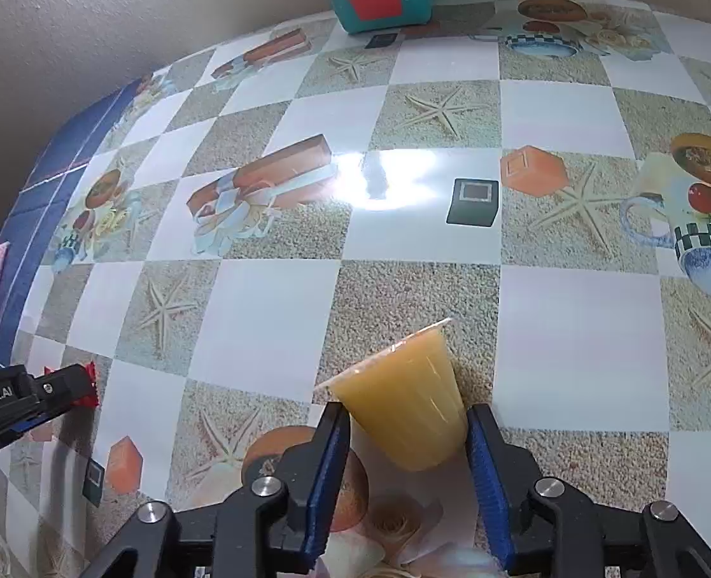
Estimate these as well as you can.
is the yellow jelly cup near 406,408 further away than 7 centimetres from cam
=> yes
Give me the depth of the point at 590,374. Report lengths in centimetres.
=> 11.5 centimetres
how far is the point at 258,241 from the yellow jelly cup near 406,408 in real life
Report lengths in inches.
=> 4.8 inches
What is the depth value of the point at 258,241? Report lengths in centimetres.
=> 18.9 centimetres
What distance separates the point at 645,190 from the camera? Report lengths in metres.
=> 0.135 metres
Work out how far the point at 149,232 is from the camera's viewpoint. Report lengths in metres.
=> 0.227 metres
